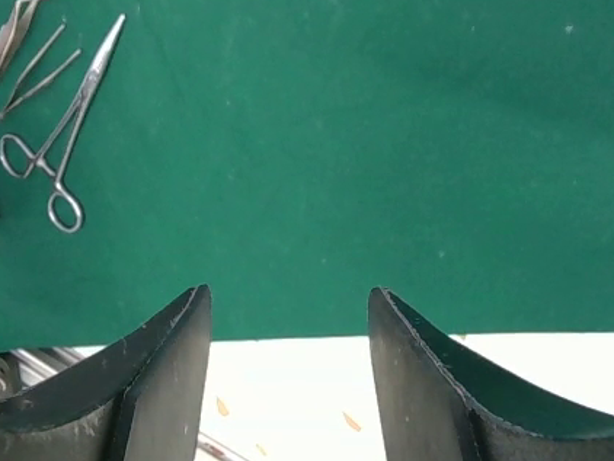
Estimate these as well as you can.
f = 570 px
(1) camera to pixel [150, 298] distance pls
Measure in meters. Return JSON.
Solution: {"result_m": 0.363}
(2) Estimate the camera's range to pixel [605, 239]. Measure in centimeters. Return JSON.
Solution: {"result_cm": 21.8}
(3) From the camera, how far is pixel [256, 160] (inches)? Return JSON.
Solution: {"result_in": 10.9}
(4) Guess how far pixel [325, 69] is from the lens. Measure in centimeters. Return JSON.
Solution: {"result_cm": 24.0}
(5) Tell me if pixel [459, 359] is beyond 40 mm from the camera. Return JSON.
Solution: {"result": true}
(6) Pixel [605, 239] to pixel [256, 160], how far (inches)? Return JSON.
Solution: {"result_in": 6.1}
